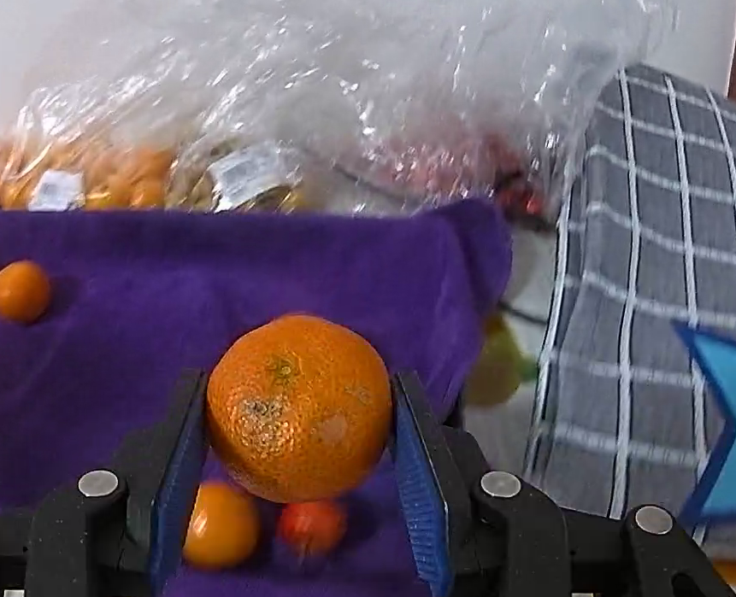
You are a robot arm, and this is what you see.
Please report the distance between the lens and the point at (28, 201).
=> I'd estimate 0.356 meters.
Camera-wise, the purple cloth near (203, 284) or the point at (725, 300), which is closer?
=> The point at (725, 300).
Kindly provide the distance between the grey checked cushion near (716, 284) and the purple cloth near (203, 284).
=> approx 0.298 meters
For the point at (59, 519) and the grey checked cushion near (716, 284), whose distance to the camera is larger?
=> the grey checked cushion near (716, 284)
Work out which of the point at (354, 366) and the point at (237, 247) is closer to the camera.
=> The point at (354, 366) is closest.
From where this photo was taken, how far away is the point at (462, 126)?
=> Approximately 0.300 meters.
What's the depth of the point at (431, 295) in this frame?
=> Its depth is about 0.269 meters.
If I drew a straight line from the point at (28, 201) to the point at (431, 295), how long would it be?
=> They're about 0.326 meters apart.
